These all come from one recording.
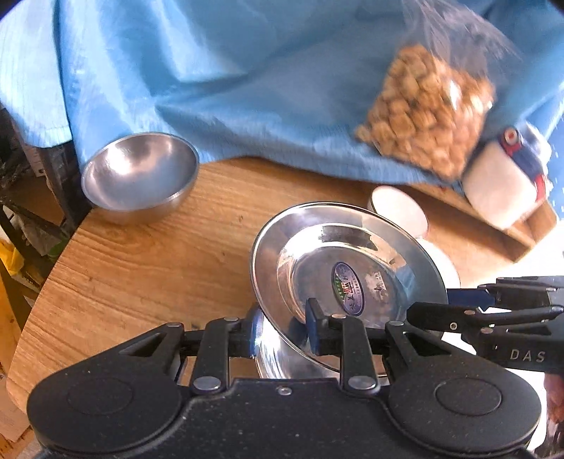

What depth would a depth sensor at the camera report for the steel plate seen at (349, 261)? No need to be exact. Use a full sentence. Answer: The distance from the camera to the steel plate seen at (349, 261) is 19 centimeters.
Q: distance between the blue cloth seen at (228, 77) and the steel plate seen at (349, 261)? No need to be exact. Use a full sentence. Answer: A straight line from the blue cloth seen at (228, 77) to the steel plate seen at (349, 261) would be 27 centimeters long.
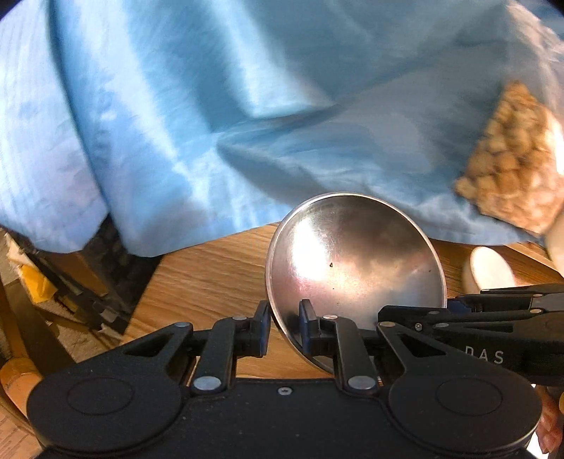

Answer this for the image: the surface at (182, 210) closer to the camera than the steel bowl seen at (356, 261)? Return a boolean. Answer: False
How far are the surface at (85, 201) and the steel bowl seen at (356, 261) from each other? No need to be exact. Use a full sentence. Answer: Measured point to point, the surface at (85, 201) and the steel bowl seen at (356, 261) are 18 centimeters apart.
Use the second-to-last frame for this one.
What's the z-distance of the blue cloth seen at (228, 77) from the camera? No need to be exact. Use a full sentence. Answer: Measured from the camera, the blue cloth seen at (228, 77) is 28 centimeters away.
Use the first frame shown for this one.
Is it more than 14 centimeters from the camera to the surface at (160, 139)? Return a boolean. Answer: True
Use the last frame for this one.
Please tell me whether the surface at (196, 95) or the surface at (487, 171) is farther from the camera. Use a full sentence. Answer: For the surface at (196, 95) versus the surface at (487, 171), the deeper object is the surface at (487, 171).
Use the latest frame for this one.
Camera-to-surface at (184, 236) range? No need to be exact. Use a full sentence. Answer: The surface at (184, 236) is at a depth of 24 centimeters.
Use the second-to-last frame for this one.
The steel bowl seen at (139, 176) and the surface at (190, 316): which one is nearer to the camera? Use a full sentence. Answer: Between the steel bowl seen at (139, 176) and the surface at (190, 316), the one closer to the camera is the surface at (190, 316).
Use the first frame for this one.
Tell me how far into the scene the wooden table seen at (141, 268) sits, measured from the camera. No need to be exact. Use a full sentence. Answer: Seen from the camera, the wooden table seen at (141, 268) lies at a depth of 22 centimeters.
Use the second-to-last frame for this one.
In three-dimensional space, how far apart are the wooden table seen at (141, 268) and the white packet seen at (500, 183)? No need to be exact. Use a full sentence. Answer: Between the wooden table seen at (141, 268) and the white packet seen at (500, 183), the distance is 44 centimeters.
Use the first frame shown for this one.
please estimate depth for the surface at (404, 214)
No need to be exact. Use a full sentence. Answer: The surface at (404, 214) is at a depth of 33 centimeters.
